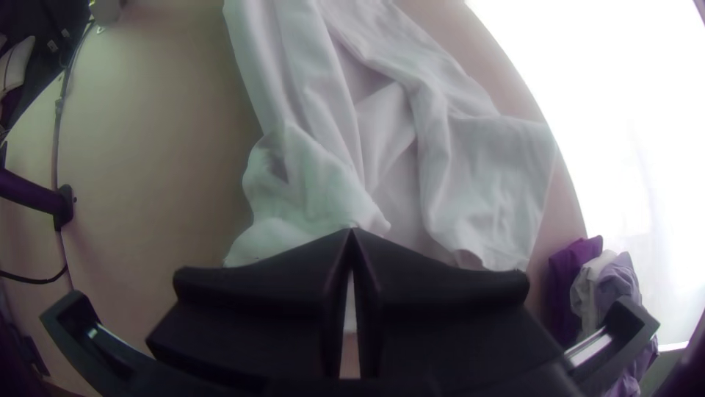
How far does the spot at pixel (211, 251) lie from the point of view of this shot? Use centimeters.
18.8 cm
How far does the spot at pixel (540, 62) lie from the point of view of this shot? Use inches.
18.1 in
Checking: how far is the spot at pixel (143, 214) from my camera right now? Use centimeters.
17.7 cm
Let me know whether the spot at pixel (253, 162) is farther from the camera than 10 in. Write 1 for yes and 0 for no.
0
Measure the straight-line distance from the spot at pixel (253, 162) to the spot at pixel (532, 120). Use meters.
0.421 m
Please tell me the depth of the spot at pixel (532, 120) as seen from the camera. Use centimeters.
34.4 cm
